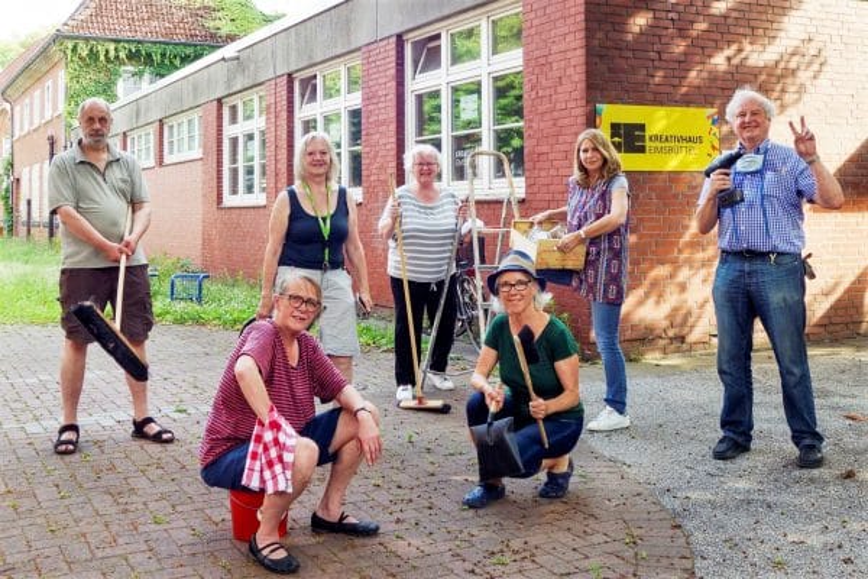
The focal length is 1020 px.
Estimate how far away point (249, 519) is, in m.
4.414
